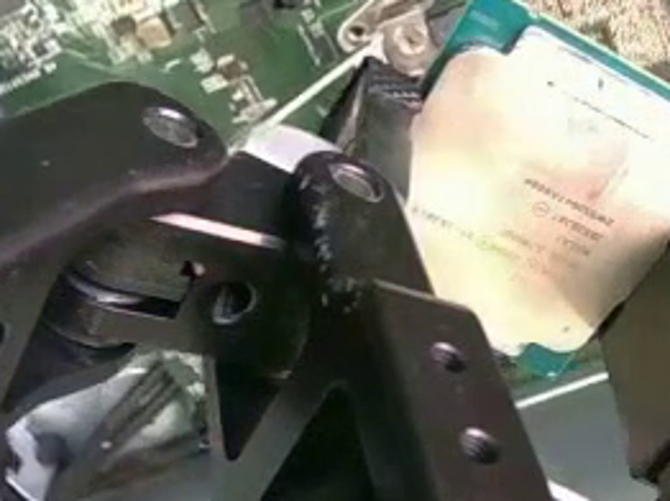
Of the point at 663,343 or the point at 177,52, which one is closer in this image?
the point at 663,343

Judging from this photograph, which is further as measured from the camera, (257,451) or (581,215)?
(581,215)

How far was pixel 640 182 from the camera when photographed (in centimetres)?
14.4

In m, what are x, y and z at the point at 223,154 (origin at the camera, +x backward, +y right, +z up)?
(-0.113, -0.012, 0.010)

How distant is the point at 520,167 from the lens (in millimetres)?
144

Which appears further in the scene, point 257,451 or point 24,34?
point 24,34

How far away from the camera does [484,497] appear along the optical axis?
2.96 inches

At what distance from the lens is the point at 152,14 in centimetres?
25.3

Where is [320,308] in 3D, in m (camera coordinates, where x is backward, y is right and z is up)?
(-0.100, -0.001, -0.006)

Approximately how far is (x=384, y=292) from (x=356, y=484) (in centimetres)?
1.9

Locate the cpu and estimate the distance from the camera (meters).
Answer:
(566, 172), 0.143 meters

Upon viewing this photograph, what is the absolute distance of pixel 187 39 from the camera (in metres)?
0.256

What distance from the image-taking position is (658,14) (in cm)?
24.0

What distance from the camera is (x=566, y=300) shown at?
0.155 m

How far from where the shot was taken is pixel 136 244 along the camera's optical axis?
10.6 cm

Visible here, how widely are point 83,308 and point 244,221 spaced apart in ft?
0.062

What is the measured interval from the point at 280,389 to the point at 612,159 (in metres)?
0.061

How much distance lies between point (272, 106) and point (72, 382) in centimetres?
16.9
